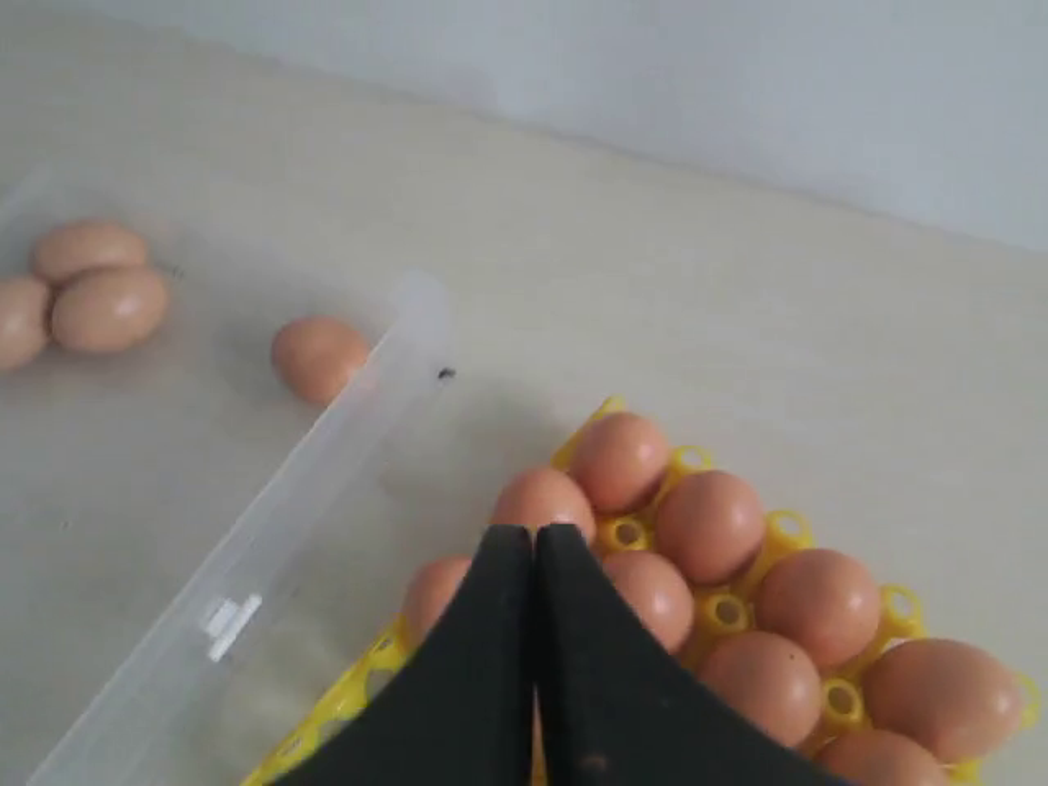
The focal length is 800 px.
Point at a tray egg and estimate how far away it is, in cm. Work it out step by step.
Location: (708, 521)
Edge pixels: (674, 563), (750, 486)
Size in pixels = √((750 − 674)² + (563 − 486)²) = 108 px
Actual size ≈ 4.3 cm
Distance from the camera = focal length × actual size / size in pixels = 800 × 4.3 / 108 = 31.9 cm
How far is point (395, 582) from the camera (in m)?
0.372
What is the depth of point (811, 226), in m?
0.489
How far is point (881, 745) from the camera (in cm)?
27.1
